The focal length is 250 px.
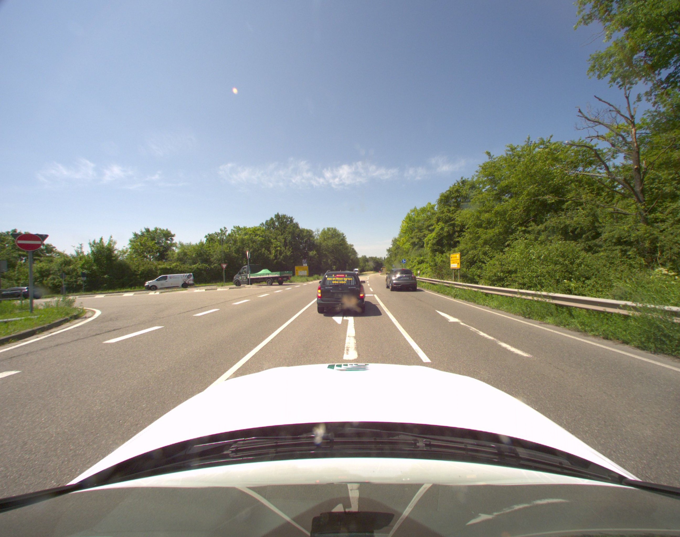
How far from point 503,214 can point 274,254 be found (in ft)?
142

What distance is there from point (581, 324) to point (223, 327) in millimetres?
8838

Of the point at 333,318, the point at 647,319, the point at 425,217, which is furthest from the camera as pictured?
the point at 425,217

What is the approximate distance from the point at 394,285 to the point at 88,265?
136 ft

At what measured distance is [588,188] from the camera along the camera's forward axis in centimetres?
1124

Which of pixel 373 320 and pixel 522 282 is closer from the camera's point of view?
pixel 373 320

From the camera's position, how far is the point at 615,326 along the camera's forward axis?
5.30 meters

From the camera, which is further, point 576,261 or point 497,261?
point 497,261

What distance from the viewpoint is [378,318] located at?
7.83m

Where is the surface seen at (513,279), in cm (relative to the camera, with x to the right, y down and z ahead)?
(745, 54, 1120)

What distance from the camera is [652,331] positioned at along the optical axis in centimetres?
436

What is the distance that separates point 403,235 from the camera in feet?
176

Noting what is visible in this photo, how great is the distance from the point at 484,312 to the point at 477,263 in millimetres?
11538

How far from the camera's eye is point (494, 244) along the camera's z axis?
47.1 feet

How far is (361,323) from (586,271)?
27.0ft

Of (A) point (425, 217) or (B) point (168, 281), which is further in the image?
(A) point (425, 217)

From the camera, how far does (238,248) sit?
45.6 m

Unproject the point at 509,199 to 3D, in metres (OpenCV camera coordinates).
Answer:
(9.01, -3.61, 13.89)

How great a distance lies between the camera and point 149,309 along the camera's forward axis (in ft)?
35.0

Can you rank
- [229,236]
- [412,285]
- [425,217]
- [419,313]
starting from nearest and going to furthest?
[419,313] < [412,285] < [425,217] < [229,236]

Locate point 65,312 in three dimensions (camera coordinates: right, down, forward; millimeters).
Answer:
(-9707, 1555, 8860)

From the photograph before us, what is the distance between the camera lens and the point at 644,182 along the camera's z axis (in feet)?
29.4

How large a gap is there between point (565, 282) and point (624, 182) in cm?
532
